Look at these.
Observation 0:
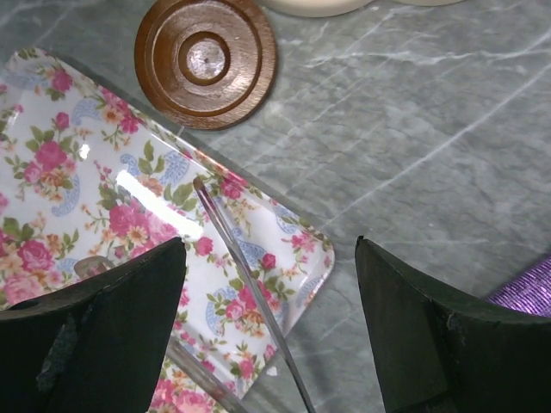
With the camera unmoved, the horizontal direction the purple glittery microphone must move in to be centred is left.
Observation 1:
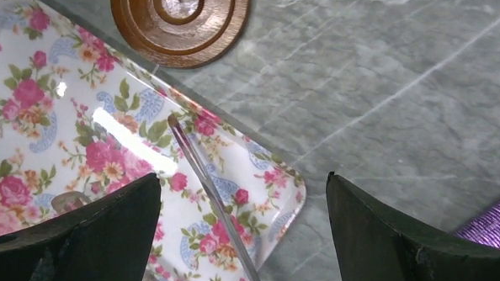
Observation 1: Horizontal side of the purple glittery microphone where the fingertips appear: left
